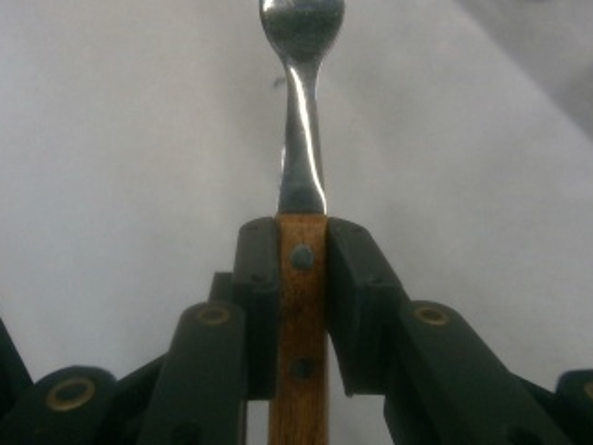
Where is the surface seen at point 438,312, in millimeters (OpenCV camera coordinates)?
(24, 15, 69)

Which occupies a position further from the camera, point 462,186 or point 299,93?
point 462,186

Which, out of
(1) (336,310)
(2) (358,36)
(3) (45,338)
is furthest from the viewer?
(2) (358,36)

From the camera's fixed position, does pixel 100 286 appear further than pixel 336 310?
Yes

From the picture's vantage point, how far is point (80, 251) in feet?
0.494

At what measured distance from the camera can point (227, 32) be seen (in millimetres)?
168

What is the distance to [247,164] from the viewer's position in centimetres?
15.7

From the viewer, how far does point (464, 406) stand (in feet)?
0.160

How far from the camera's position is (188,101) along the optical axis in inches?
6.36

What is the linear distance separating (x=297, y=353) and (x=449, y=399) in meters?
0.040

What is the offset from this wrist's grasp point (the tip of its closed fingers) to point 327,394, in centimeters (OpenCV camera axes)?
(0.7, 3.0, -2.6)

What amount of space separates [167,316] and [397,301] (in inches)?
4.01

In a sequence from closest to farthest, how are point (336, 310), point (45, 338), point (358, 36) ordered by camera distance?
point (336, 310) < point (45, 338) < point (358, 36)

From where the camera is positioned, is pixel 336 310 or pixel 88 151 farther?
pixel 88 151

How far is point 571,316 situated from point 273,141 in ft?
0.401

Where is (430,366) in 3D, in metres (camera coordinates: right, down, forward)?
(0.018, 0.019, 0.056)

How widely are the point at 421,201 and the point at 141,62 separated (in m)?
0.127

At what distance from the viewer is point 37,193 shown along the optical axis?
155mm

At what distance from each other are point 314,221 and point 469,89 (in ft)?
0.365

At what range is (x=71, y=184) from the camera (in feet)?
0.510

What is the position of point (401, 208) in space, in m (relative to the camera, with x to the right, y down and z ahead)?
(0.038, -0.005, 0.153)

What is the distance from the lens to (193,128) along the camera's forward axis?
0.522ft

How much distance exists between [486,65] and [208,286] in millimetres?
138

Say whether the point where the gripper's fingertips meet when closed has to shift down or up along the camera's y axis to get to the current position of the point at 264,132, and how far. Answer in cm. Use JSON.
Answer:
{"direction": "up", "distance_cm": 4.2}

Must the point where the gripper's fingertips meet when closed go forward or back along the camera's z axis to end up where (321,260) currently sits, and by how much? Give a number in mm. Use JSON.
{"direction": "back", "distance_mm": 27}

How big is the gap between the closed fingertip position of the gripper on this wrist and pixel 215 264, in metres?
0.048

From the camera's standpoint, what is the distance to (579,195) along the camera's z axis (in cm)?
15.3
